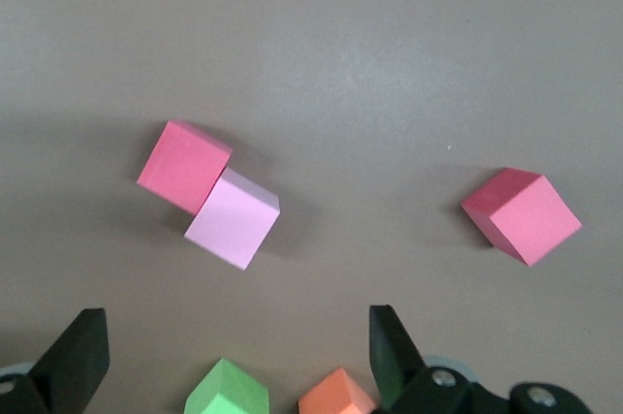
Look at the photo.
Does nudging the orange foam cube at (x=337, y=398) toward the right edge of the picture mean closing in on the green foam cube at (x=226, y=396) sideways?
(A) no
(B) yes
(A) no
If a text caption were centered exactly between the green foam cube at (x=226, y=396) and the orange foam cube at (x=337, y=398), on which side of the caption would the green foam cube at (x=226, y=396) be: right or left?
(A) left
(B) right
(A) left
